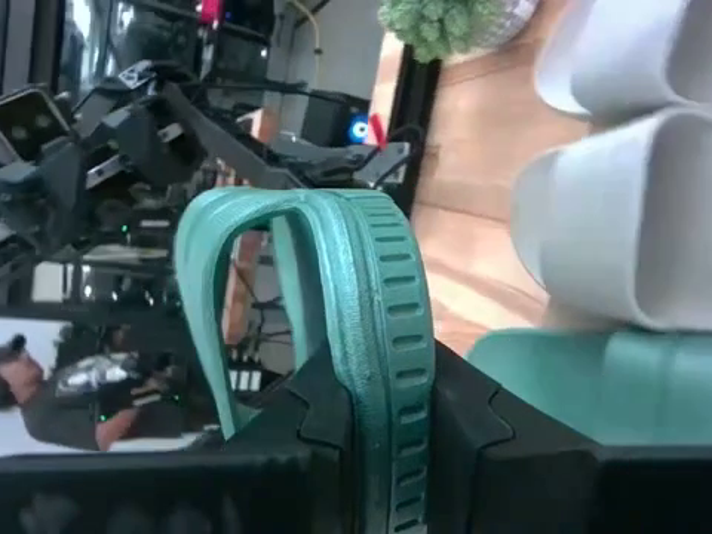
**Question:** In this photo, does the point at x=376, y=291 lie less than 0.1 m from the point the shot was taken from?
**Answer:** Yep.

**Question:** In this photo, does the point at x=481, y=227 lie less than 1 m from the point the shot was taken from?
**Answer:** Yep.

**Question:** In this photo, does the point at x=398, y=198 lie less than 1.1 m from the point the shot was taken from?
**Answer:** Yep.

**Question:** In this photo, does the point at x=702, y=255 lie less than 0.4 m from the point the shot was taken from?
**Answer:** Yep.

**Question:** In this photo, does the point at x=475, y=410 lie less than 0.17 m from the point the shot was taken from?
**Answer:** Yep.

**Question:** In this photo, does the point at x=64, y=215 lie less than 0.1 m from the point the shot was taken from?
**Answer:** Nope.

